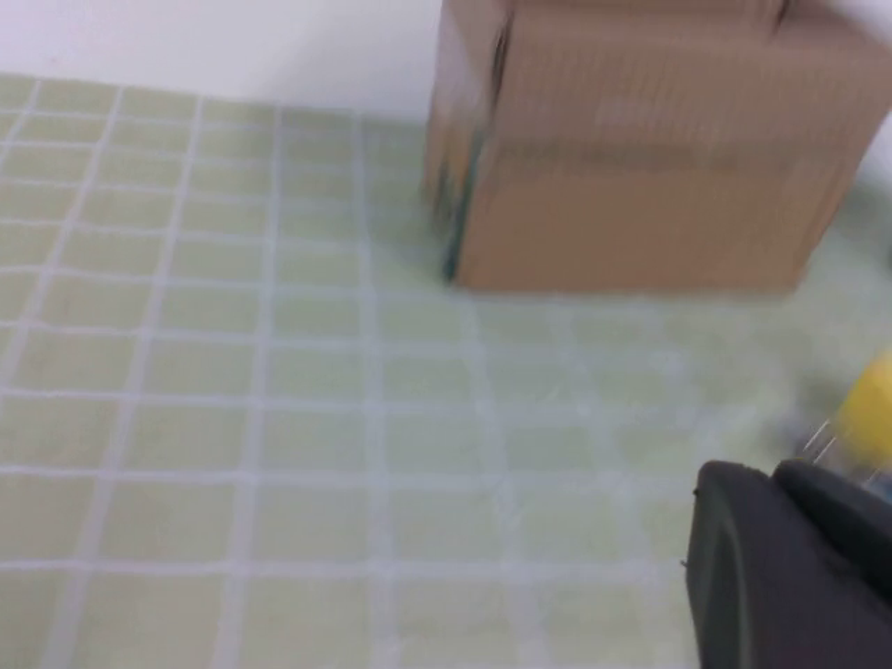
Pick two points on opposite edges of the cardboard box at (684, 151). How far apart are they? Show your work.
True size ≈ 21.8 cm
Endpoints: (428, 143), (860, 157)
Apparent size = √((860 - 428)² + (157 - 143)²) = 432 px
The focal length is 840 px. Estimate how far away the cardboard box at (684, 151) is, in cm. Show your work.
Distance = focal length × true size / apparent size = 840 × 21.8 / 432 = 42.4 cm
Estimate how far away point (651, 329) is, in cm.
42.8
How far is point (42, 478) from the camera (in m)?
0.300
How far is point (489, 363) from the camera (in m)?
0.389
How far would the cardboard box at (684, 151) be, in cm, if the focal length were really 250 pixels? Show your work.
Distance = focal length × true size / apparent size = 250 × 21.8 / 432 = 12.6 cm
